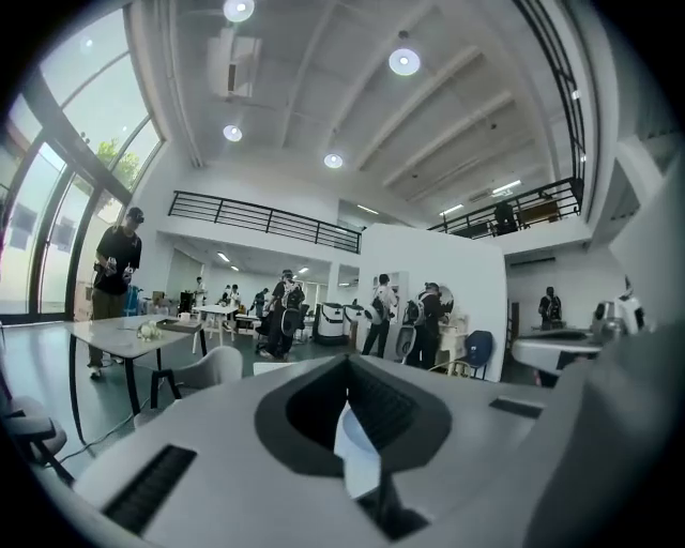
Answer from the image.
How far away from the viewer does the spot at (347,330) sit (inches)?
The camera is 155.7 in from the spot at (347,330).
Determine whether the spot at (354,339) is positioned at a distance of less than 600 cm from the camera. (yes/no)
yes
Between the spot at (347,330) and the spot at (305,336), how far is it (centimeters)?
That's roughly 114.5 cm.
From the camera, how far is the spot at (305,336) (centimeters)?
Maybe 410.3 cm.
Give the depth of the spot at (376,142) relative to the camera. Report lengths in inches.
I'd say 159.9 in.
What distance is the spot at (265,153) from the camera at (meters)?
Estimated at 4.217 m.
